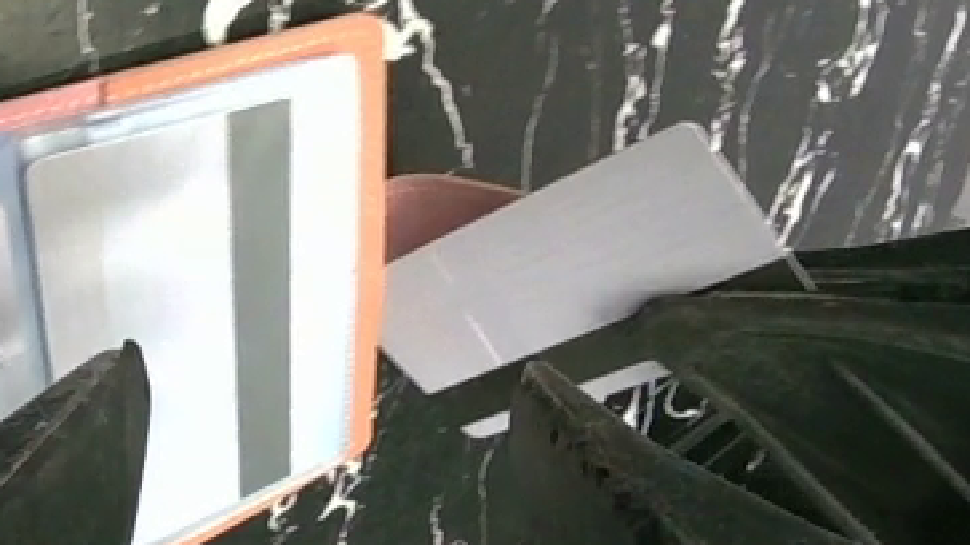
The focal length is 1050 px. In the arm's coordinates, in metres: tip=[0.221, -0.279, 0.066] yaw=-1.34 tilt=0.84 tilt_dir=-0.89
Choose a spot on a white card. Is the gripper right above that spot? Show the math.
White card: pixel (583, 263)
Where the gripper would land: (149, 265)
Offset right in the image ≈ 0.074 m
Offset up in the image ≈ -0.014 m
Image right, in the arm's axes = (cos(yaw), sin(yaw)) = (cos(-1.34), sin(-1.34)) = (0.229, -0.973)
Image up, in the arm's axes = (-sin(yaw), cos(yaw)) = (0.973, 0.229)
Move = offset right × image right + offset up × image up = 0.074 × (0.229, -0.973) + (-0.014) × (0.973, 0.229) = (0.003, -0.075) m
New position = tip + move = (0.221, -0.279) + (0.003, -0.075) = (0.224, -0.354) m
Length of the move = √(0.003² + (-0.075)²) = 0.075 m
Lined up (within 0.02 m)? 0.075 ≥ 0.02, so no
